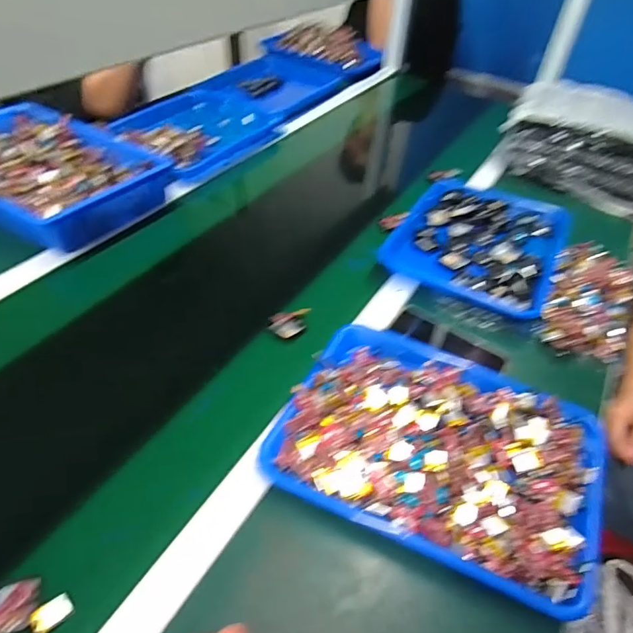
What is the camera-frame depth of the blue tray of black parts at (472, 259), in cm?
78.4
